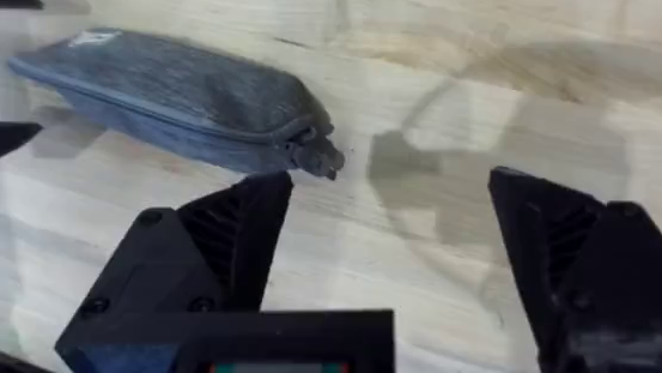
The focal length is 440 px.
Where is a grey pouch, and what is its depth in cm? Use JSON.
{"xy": [207, 103], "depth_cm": 30.1}
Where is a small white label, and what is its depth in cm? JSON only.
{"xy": [90, 37], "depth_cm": 34.9}
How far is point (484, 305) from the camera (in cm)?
35.6
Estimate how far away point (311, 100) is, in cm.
36.3
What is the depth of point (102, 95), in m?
0.307
